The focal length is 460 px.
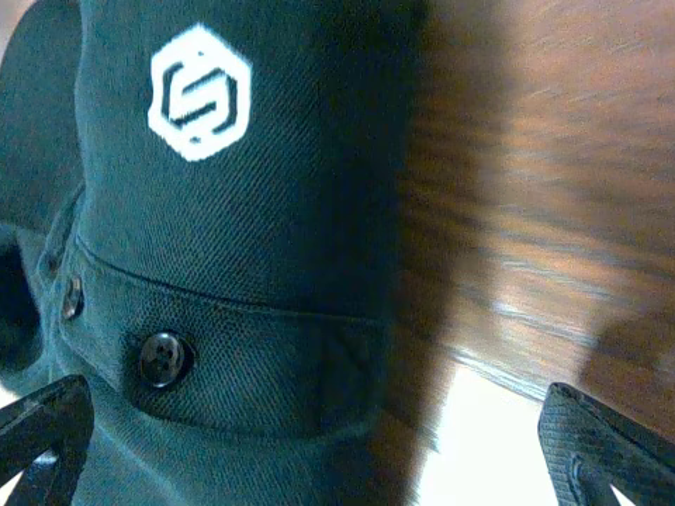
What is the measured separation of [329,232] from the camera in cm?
10.4

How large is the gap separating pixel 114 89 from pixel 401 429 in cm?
11.8

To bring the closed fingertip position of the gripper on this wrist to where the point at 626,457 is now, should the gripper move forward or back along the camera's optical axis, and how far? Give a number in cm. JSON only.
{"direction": "back", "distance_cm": 2.5}

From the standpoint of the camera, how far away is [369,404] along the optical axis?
120 mm

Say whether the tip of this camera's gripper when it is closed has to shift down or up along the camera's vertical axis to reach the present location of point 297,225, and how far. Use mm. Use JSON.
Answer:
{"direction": "up", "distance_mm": 40}

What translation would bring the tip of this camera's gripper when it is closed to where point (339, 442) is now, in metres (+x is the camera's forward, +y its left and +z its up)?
(0.019, -0.005, -0.013)

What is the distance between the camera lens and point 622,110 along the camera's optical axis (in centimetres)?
10.5

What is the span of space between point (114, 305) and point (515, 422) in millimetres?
102

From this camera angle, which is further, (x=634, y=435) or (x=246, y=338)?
(x=246, y=338)

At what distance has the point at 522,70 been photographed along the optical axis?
11.7cm

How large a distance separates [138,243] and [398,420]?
0.282 ft

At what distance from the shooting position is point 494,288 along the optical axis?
11.9 centimetres

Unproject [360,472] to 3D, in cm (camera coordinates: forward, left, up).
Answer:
(12.3, -0.6, -5.9)

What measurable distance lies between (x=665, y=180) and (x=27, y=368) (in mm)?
250

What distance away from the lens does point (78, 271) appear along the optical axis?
117 millimetres

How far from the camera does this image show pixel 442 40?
130mm

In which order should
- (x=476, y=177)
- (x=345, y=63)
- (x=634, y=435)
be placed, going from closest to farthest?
(x=634, y=435), (x=345, y=63), (x=476, y=177)

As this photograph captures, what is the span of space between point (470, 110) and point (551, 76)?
0.02 m

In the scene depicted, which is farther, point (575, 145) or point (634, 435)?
point (575, 145)

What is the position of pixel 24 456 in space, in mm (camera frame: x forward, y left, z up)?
(74, 53, -34)

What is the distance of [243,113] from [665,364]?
103 mm

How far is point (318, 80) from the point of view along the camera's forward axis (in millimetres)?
96

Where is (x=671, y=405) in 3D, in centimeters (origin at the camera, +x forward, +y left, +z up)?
(9.7, -6.9, -3.2)

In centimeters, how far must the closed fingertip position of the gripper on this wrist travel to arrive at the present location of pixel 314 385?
1.1

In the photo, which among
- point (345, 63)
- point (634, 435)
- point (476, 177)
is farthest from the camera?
point (476, 177)

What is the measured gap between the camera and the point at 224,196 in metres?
0.10

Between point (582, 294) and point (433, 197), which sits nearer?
point (582, 294)
